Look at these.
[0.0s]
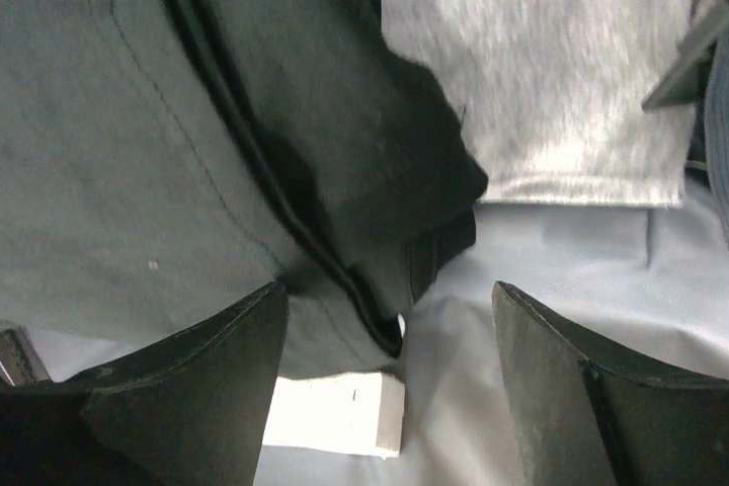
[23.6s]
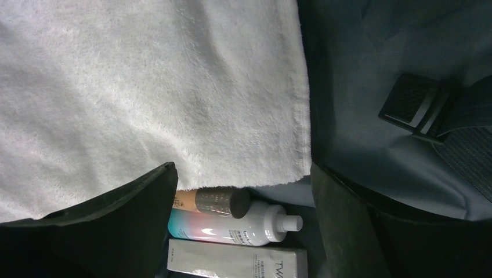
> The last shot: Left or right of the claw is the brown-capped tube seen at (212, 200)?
From what I can see, left.
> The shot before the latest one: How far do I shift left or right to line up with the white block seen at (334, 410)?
Roughly 0.020 meters to the left for the white block seen at (334, 410).
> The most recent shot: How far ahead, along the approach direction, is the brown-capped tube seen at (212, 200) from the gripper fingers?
0.022 meters.
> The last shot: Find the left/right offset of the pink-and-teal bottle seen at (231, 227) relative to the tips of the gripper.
It's 0.005 meters to the left.
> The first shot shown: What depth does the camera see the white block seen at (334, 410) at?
That's 0.206 meters.
